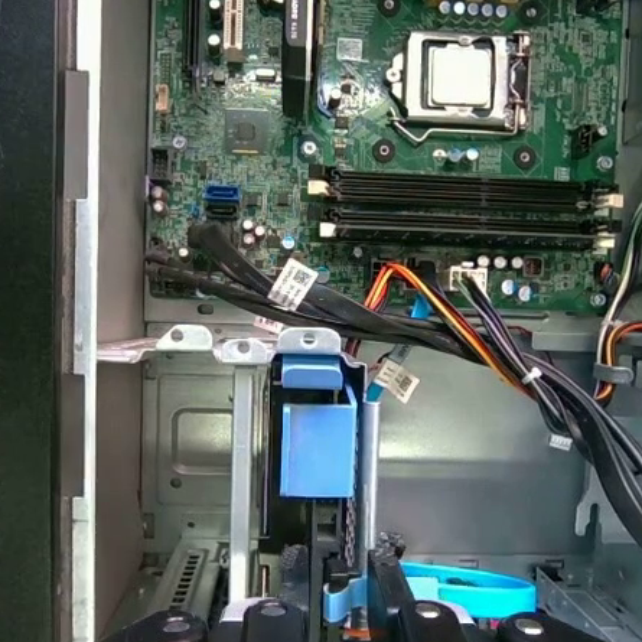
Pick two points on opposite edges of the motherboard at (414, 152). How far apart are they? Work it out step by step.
True span ≈ 24.4 cm
Endpoints: (151, 150), (615, 154)
Apparent span = √((615 - 151)² + (154 - 150)²) = 464 px
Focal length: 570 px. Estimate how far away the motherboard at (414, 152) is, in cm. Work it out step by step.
Distance = focal length · true span / apparent span = 570 · 24.4 / 464 = 30.0 cm
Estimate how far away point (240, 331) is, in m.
0.304
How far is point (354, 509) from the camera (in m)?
0.168
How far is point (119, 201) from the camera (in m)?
0.246
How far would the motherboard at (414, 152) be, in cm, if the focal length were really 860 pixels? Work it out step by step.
Distance = focal length · true span / apparent span = 860 · 24.4 / 464 = 45.2 cm
